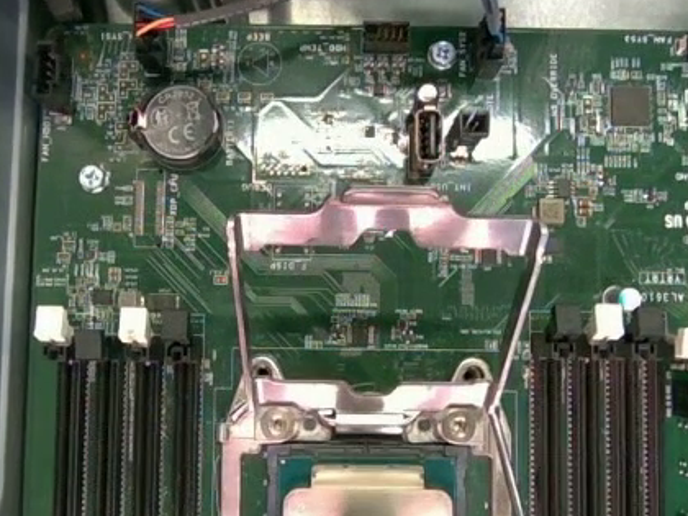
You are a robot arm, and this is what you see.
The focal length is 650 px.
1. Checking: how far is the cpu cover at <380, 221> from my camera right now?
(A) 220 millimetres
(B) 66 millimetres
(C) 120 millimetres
C
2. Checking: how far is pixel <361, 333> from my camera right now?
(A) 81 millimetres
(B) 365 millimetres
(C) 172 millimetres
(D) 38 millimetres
C
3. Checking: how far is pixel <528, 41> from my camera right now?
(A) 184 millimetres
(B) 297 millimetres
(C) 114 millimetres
A
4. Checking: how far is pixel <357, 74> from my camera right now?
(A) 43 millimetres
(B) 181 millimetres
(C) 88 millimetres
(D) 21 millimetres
B
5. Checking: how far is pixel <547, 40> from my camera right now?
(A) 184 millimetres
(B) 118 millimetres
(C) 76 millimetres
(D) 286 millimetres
A
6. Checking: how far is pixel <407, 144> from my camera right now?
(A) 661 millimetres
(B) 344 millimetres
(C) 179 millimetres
C
